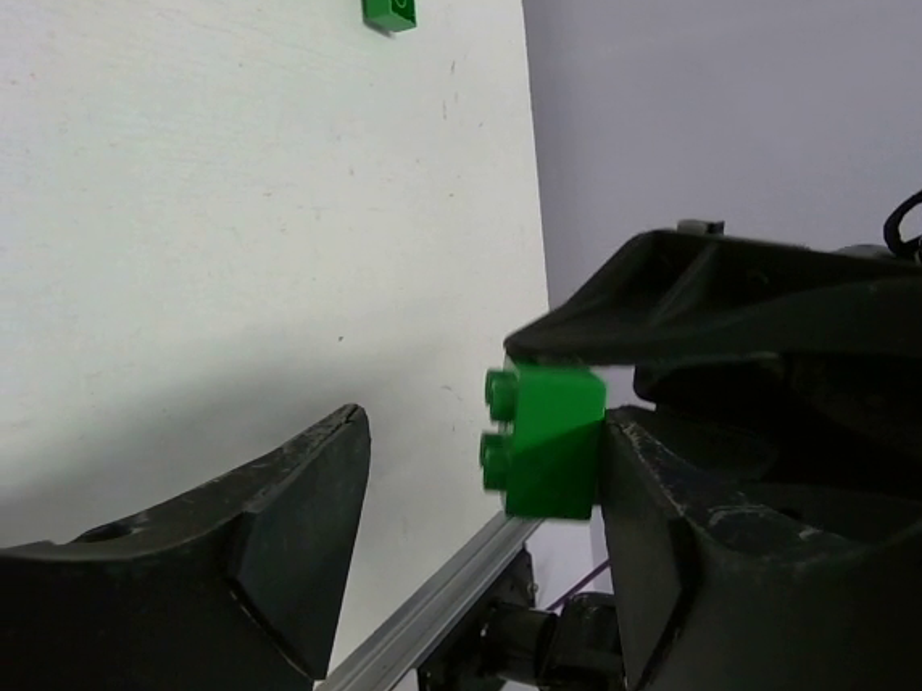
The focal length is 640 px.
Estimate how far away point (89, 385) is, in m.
0.267
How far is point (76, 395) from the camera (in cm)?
26.2
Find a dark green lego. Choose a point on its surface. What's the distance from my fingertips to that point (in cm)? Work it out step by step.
Where the fingertips would meet: at (481, 420), depth ≈ 14.9 cm
Dark green lego: at (539, 459), depth ≈ 13.7 cm
Ahead = object depth - fingertip depth = 13.7 - 14.9 = -1.2 cm
Right of the fingertips ≈ 1.3 cm
Down from the fingertips ≈ 0.7 cm
Distance = sqrt(ahead^2 + right^2 + down^2) = sqrt((-1.2)^2 + 1.3^2 + 0.7^2) = 1.9 cm
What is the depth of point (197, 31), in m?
0.313
